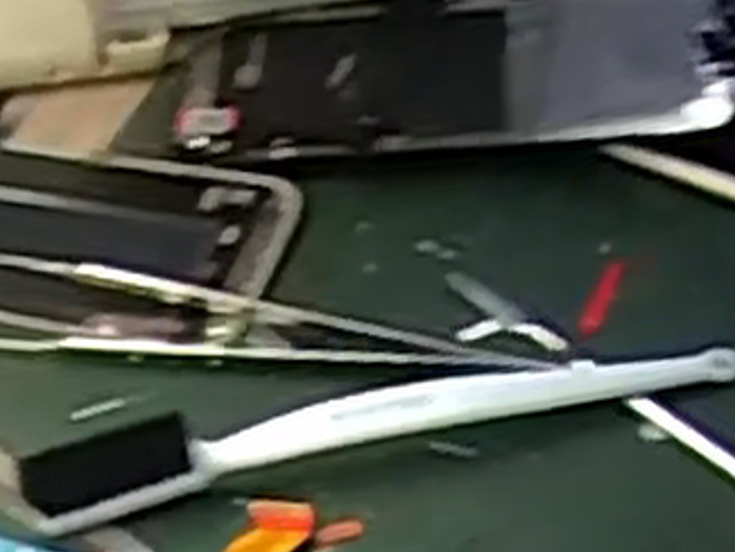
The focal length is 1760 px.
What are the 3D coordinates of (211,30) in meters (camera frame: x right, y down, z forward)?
(-0.046, -0.072, 0.524)

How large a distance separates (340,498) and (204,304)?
70 mm

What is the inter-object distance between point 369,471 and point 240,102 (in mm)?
139

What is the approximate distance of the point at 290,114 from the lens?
48.7 centimetres

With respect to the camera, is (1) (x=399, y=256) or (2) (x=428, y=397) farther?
(1) (x=399, y=256)

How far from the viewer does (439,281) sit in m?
0.463

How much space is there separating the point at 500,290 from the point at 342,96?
0.070 m

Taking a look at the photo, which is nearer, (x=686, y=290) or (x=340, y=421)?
(x=340, y=421)

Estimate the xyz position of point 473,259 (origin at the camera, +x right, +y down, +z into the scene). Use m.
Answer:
(0.028, -0.004, 0.464)

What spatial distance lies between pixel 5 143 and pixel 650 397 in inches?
7.80

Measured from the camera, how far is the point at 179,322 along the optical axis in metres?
0.444

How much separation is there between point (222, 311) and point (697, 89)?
153 mm

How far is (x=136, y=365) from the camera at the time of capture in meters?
0.430

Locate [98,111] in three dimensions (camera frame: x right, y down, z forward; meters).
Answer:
(-0.078, -0.048, 0.517)

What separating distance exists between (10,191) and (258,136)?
0.070 metres

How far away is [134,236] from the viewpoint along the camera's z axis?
466mm

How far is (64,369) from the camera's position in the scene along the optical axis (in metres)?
0.430

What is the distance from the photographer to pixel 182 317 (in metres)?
0.443

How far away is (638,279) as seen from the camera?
1.491ft

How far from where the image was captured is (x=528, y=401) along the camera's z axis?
41.2cm
